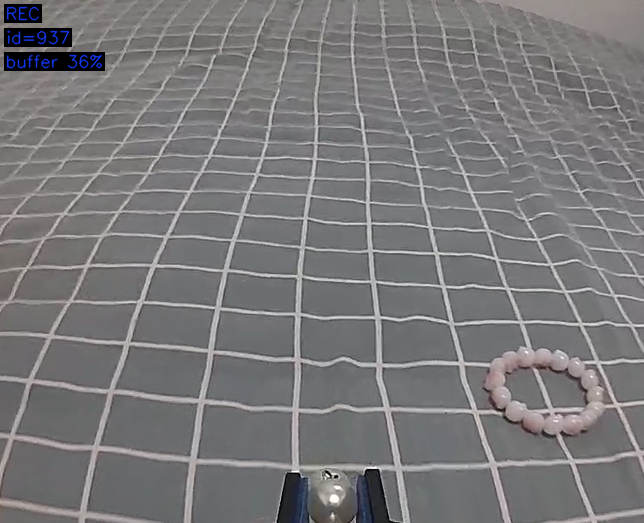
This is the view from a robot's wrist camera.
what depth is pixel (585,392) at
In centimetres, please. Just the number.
29.5
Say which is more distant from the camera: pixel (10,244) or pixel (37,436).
pixel (10,244)
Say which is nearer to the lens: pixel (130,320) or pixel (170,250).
pixel (130,320)
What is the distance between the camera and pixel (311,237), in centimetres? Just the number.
40.6
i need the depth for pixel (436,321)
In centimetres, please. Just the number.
33.9
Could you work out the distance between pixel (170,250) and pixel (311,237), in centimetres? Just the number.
10.5
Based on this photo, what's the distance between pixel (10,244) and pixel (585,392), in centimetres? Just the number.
43.0
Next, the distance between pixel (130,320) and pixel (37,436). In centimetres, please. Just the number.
9.7
